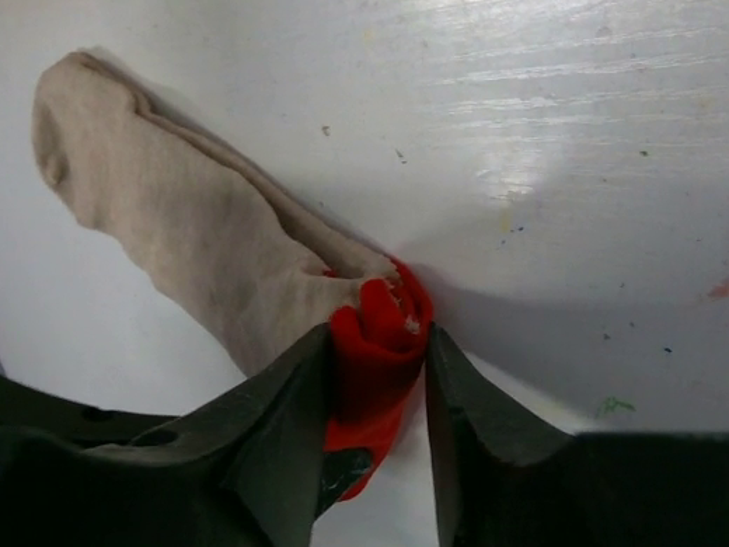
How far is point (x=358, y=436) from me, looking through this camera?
15.7 centimetres.
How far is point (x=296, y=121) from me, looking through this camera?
15.9 centimetres.
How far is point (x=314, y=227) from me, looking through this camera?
16.7 centimetres.
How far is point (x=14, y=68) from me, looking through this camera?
26.7 centimetres.
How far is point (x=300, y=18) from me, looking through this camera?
14.3 centimetres.
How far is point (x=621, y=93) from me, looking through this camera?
10.0 centimetres.
